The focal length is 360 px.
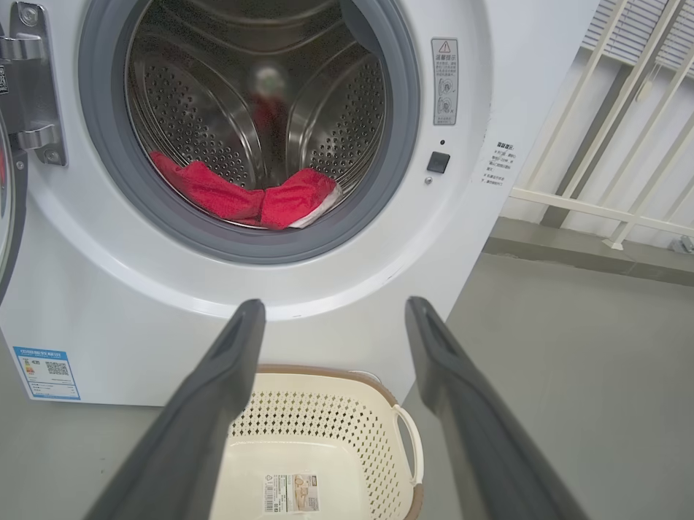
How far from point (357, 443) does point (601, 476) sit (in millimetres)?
548

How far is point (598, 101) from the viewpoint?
1327 mm

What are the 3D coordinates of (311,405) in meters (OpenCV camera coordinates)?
(-0.056, 0.232, 0.556)

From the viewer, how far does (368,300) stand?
18.89 inches

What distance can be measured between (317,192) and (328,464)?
425 mm

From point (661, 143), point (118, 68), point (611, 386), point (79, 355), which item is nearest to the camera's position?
point (118, 68)

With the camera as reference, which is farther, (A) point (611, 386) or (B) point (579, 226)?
(B) point (579, 226)

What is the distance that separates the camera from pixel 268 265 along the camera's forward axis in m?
0.466

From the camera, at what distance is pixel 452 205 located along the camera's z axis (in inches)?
16.67

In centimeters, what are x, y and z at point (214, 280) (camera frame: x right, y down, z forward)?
(-17.4, 2.8, 46.3)

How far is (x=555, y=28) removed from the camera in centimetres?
32.5

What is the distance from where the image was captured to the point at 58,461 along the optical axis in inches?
16.99

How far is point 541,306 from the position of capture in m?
1.241

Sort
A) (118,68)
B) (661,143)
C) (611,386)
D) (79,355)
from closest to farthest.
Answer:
1. (118,68)
2. (79,355)
3. (611,386)
4. (661,143)

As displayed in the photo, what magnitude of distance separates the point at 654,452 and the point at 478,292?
591 millimetres

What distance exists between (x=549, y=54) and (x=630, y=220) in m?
1.551

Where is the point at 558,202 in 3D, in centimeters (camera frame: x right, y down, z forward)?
(85.3, -23.1, 146.4)

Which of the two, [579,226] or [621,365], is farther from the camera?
[579,226]

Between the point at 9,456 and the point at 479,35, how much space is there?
0.728 m

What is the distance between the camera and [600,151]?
1.402m

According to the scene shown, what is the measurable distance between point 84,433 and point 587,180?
5.793 feet

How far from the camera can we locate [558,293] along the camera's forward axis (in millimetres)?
1364

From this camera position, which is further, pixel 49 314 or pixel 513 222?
pixel 513 222
